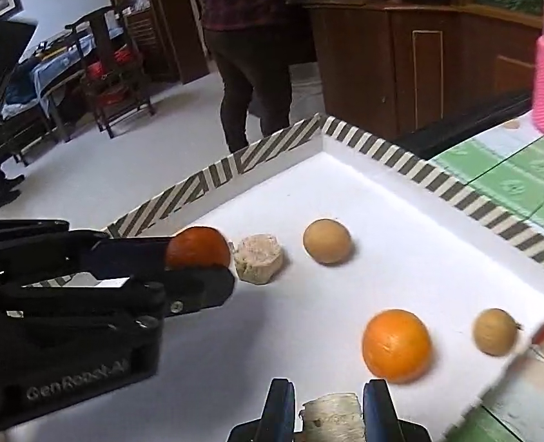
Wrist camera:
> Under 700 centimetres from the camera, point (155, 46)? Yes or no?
yes
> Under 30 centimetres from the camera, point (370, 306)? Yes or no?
yes
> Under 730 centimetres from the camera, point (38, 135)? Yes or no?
yes
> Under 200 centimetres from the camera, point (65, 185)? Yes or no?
no
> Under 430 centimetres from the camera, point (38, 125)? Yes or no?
yes
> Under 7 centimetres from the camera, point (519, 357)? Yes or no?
no
